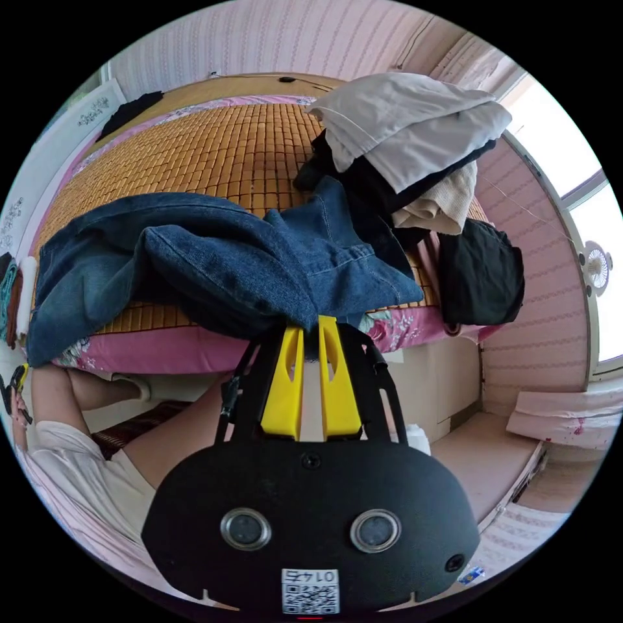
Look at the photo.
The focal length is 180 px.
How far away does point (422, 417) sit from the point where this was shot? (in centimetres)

The depth is 92.4 cm.

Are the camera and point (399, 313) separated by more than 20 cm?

Yes.

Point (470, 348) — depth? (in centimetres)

Estimated at 107.1 cm.

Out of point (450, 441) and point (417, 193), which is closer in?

Point (417, 193) is closer.

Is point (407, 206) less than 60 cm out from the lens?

Yes.

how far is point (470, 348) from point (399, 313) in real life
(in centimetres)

They're about 130.0 cm apart.

